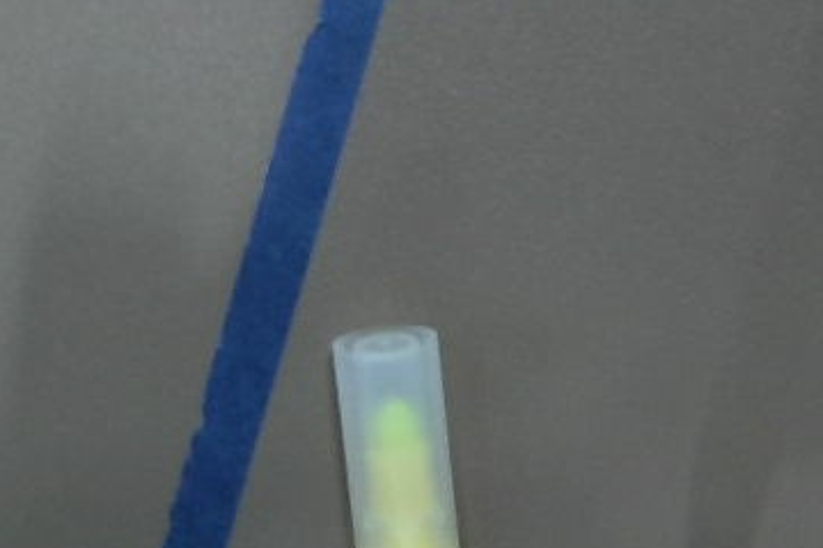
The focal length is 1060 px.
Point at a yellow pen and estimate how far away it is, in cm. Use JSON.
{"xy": [388, 370], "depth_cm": 15.7}
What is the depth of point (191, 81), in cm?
16.2
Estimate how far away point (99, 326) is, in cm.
16.4
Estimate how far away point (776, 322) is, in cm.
16.6
